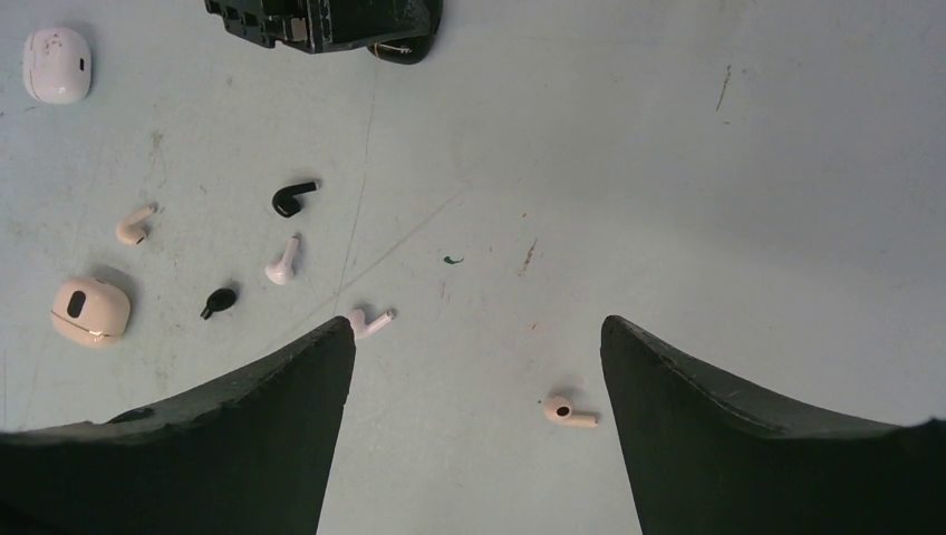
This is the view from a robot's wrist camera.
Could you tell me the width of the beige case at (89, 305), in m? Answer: Something like 0.051 m.
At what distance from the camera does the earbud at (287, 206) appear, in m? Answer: I'd say 0.310 m.
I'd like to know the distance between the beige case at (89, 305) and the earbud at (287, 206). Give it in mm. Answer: My estimate is 158 mm.
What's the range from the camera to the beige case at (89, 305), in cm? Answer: The beige case at (89, 305) sits about 32.6 cm away.
